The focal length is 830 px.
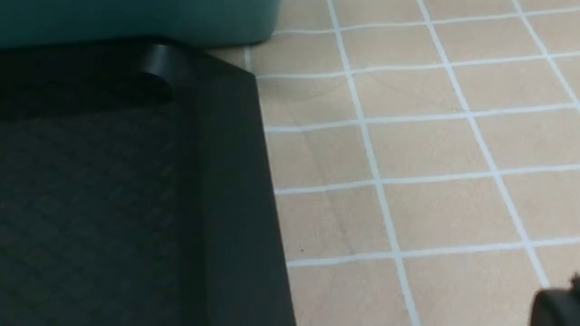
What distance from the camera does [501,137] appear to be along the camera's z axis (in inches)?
13.83

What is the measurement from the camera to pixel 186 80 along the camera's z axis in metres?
0.36

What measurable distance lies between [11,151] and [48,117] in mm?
25

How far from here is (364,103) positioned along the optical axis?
0.37 metres

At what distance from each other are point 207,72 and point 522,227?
141 millimetres

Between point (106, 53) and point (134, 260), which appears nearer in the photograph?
point (134, 260)

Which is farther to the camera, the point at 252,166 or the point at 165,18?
the point at 165,18

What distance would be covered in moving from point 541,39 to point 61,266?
0.25 m

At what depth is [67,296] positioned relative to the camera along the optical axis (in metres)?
0.29

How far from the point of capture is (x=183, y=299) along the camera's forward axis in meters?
0.29

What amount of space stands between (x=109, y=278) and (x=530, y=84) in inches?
8.15

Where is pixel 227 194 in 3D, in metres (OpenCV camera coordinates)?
(-0.022, 0.011, 0.288)

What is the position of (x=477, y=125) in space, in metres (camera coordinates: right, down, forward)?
(0.081, -0.016, 0.358)

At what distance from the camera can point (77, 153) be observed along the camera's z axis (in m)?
0.35

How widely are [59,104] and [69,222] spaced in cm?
7.6

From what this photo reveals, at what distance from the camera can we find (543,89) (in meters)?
0.38

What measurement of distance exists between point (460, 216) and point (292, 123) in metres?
0.09

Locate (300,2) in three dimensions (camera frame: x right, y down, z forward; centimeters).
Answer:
(0.5, -8.6, 43.8)

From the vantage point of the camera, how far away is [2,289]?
0.29m

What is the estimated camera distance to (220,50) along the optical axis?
16.10 inches
